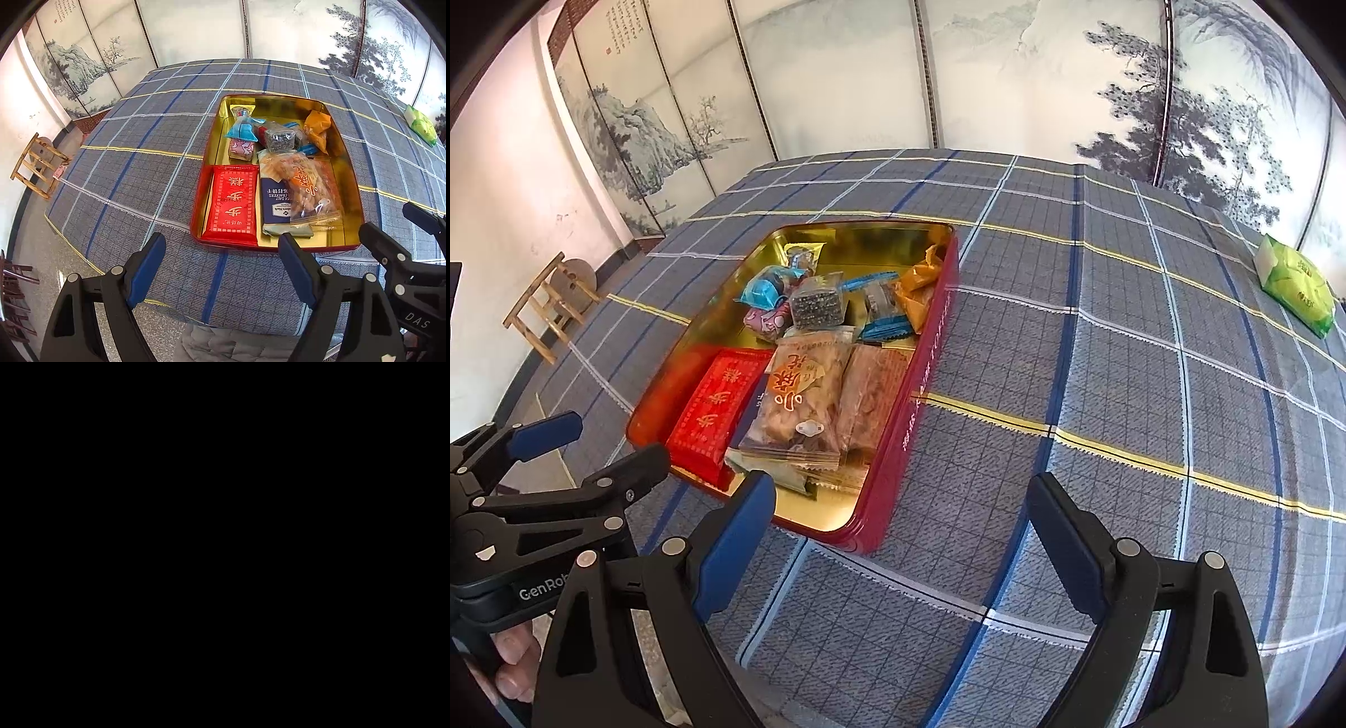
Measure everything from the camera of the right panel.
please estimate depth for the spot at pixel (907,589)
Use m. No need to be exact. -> roughly 0.15 metres
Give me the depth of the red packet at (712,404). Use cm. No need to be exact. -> roughly 22 centimetres
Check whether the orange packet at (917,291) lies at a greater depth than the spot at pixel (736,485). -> yes
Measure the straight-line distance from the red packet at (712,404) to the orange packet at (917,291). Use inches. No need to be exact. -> roughly 7 inches
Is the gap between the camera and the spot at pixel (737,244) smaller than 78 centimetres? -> yes
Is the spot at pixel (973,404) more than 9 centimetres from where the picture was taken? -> yes
